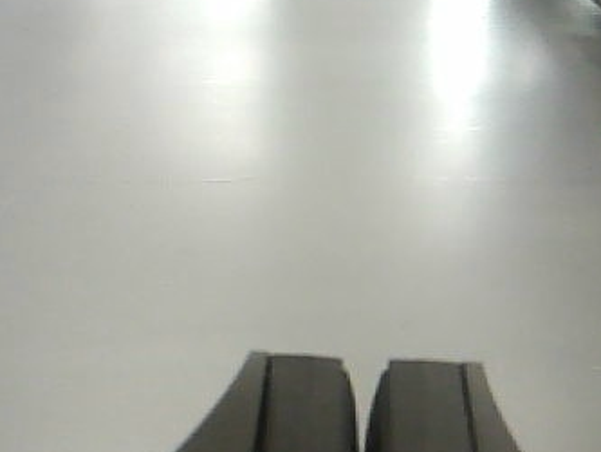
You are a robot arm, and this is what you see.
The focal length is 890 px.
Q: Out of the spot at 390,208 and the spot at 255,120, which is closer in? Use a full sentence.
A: Weighing the spot at 390,208 against the spot at 255,120 for camera distance, the nearer is the spot at 390,208.
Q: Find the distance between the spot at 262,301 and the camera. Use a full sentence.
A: The z-distance from the camera to the spot at 262,301 is 1.72 m.
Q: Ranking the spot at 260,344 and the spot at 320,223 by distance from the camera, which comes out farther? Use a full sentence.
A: When the spot at 260,344 and the spot at 320,223 are compared by camera distance, the farther is the spot at 320,223.
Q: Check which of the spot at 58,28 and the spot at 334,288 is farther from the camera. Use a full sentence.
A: Comparing how far the spot at 58,28 and the spot at 334,288 are from the camera, the farther is the spot at 58,28.
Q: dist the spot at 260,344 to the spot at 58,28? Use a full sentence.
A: A straight line from the spot at 260,344 to the spot at 58,28 would be 1.75 m long.
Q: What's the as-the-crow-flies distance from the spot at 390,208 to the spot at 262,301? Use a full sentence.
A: Going straight from the spot at 390,208 to the spot at 262,301 covers 0.45 m.
